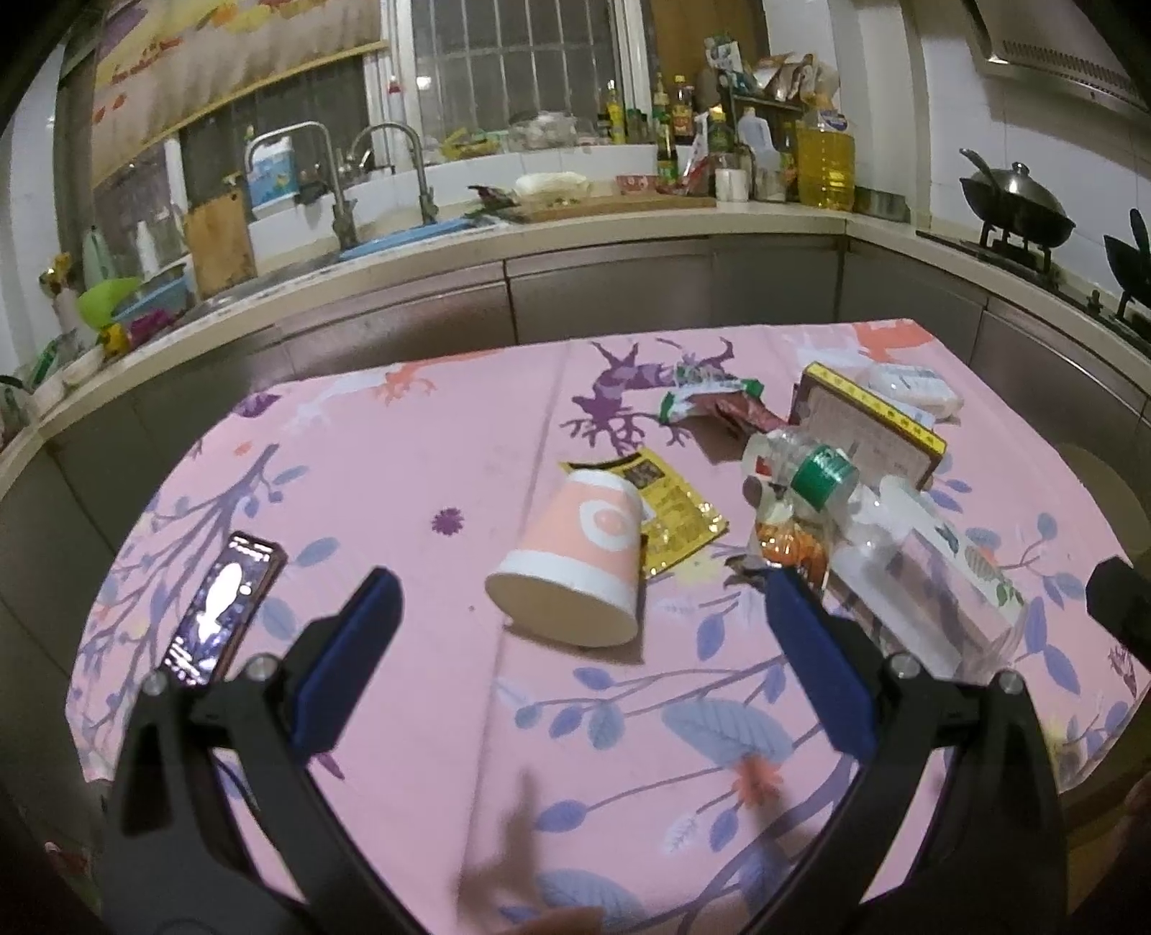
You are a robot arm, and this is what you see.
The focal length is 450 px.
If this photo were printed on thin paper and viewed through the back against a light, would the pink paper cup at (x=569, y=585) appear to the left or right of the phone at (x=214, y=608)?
Left
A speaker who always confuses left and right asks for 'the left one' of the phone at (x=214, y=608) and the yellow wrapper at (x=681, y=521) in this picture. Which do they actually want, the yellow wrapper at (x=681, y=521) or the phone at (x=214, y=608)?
The yellow wrapper
